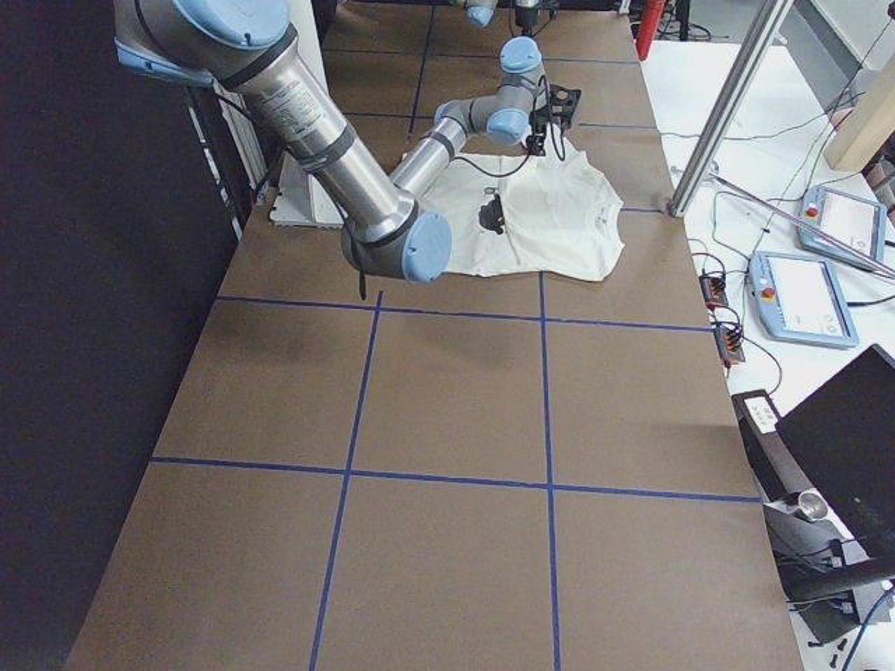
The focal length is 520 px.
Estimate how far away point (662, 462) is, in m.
1.035
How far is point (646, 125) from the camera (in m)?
1.699
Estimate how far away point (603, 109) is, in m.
1.755
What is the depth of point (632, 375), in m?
1.154
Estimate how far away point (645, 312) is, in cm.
125.4
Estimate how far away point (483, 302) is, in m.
1.265
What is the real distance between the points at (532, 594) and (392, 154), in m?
1.267
